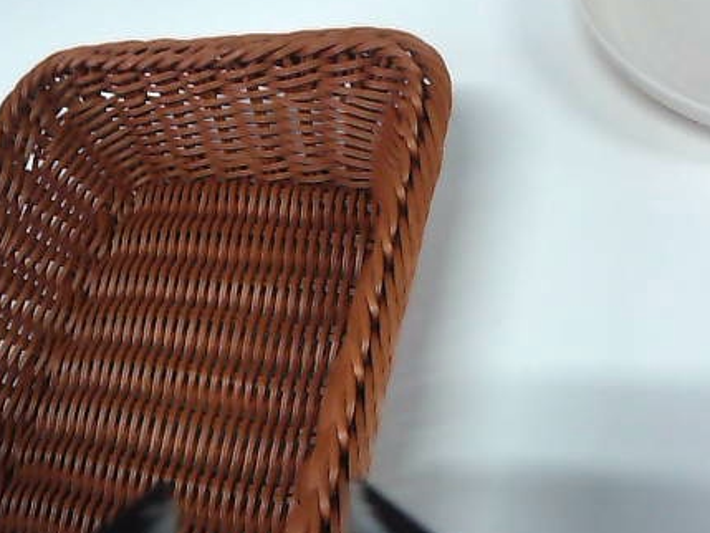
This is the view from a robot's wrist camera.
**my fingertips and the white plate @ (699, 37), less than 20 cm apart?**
No

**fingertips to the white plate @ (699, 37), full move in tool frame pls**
Right: 17.6 cm, up: 8.4 cm, forward: 21.1 cm

